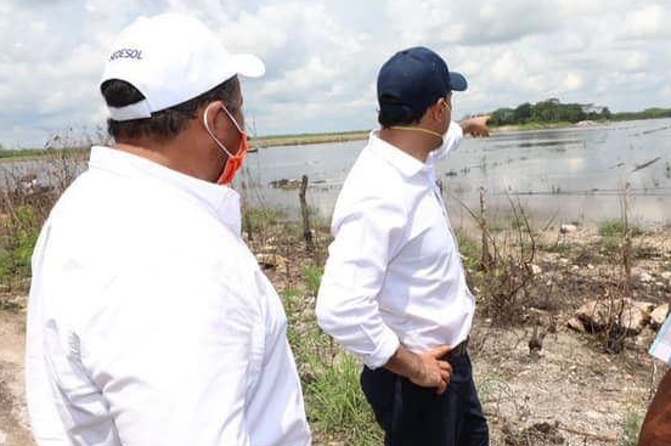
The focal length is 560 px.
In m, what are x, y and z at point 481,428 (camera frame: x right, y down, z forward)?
(0.61, 0.85, 2.27)

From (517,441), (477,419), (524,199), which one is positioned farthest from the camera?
(524,199)

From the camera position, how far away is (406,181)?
1.93m

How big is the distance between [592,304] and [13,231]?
9277mm

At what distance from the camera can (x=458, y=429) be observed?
2.20 m

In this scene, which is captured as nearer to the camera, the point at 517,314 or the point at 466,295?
the point at 466,295

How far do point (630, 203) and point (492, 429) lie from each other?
1400 cm

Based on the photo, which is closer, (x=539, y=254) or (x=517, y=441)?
(x=517, y=441)

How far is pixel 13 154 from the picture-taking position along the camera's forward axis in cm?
1264

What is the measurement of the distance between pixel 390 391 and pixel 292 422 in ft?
2.86

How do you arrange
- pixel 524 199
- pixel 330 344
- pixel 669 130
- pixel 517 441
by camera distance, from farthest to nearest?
pixel 669 130, pixel 524 199, pixel 330 344, pixel 517 441

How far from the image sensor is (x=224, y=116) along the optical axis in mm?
1295

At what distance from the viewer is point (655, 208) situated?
1462cm

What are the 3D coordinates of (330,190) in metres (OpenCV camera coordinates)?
(-0.13, -1.42, 23.89)

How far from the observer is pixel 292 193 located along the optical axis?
24498 millimetres

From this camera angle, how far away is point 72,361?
43.1 inches

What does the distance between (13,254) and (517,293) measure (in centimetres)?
743

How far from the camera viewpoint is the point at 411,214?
192 centimetres

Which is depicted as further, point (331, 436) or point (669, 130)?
point (669, 130)

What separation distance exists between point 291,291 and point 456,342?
11.9 feet

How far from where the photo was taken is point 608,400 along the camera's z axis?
12.0 ft

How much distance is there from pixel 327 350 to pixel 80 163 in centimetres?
687

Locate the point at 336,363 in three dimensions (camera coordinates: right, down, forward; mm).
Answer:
(26, 1035, 4173)
